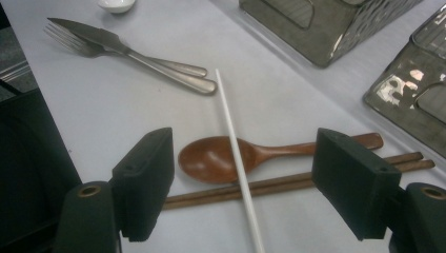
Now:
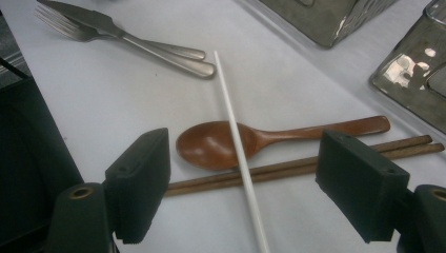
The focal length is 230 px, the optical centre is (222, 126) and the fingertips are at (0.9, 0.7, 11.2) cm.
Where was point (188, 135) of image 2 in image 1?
[190, 149]
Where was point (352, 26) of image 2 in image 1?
[346, 48]
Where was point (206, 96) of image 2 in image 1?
[207, 112]
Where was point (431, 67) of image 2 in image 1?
[420, 89]
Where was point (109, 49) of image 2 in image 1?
[115, 65]
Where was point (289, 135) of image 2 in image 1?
[287, 150]
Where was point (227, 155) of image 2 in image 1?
[227, 169]
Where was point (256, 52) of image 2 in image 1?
[255, 70]
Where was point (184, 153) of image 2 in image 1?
[186, 167]
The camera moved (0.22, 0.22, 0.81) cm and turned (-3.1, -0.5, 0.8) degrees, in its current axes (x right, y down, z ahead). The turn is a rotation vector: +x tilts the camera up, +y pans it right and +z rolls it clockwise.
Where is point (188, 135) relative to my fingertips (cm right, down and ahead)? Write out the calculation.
Match in image 1: (190, 149)
Lens distortion: small
With the camera's turn undone = (190, 149) rotated by (3.1, 0.5, -0.8) degrees = (192, 137)
Shift in x = 192 − 188 = 4 px, too small to triangulate
Depth by eye ≈ 18.5 cm
Right of the camera = (x − centre x) × depth / focal length = (188 − 222) × 18.5 / 230 = -2.7 cm
Down from the camera = (y − centre y) × depth / focal length = (135 − 126) × 18.5 / 230 = 0.7 cm
From the fingertips = (right, down, depth) − fingertips = (-2.7, 0.7, 18.5) − (0.9, 0.7, 11.2) = (-3.6, 0.0, 7.3) cm
Between the fingers? no
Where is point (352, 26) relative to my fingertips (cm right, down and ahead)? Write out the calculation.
Match in image 1: (346, 48)
Lens distortion: small
With the camera's turn undone = (346, 48) rotated by (3.1, 0.5, -0.8) degrees = (350, 32)
Shift in y = 32 − 26 = 6 px, too small to triangulate
Depth by eye ≈ 23.6 cm
Right of the camera ≈ 13.5 cm
Down from the camera ≈ -10.4 cm
From the fingertips = (right, down, depth) − fingertips = (13.5, -10.4, 23.6) − (0.9, 0.7, 11.2) = (12.6, -11.1, 12.4) cm
Between the fingers? no
